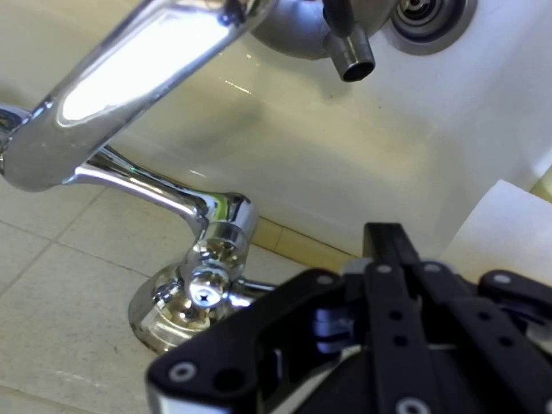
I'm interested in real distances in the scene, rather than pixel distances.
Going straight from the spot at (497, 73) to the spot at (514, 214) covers 7.2 inches.
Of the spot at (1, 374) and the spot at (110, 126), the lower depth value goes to the spot at (110, 126).
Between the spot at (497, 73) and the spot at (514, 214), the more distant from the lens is the spot at (497, 73).
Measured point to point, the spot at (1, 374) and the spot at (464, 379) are 8.9 inches apart.
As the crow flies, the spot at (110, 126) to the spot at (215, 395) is 4.7 inches.
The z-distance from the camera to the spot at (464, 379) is 3.3 inches.
